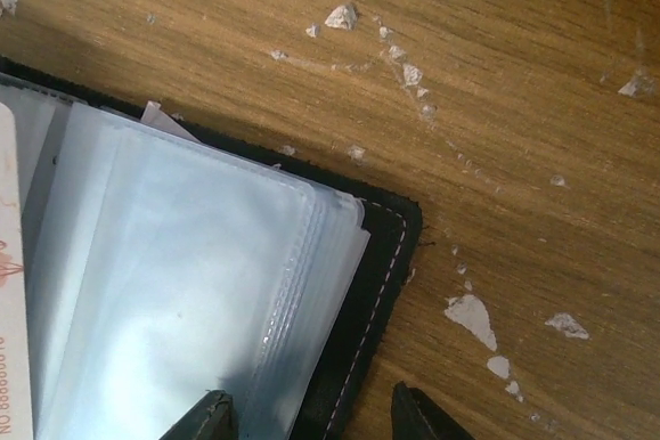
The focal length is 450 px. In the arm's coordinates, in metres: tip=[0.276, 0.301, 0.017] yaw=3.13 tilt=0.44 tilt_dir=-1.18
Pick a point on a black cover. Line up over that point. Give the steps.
Black cover: at (392, 220)
Going straight down, the gripper lands at: (316, 414)
Offset right in the image ≈ 0.016 m
Offset up in the image ≈ 0.041 m
Image right, in the arm's axes = (cos(yaw), sin(yaw)) = (cos(3.13), sin(3.13)) = (-1.000, 0.012)
Image up, in the arm's axes = (-sin(yaw), cos(yaw)) = (-0.012, -1.000)
Move = offset right × image right + offset up × image up = 0.016 × (-1.000, 0.012) + 0.041 × (-0.012, -1.000) = (-0.016, -0.041) m
Target = tip + move = (0.276, 0.301) + (-0.016, -0.041) = (0.260, 0.260) m
Length of the move = √((-0.016)² + (-0.041)²) = 0.044 m
Already lined up (within 0.02 m)? 0.044 ≥ 0.02, so no
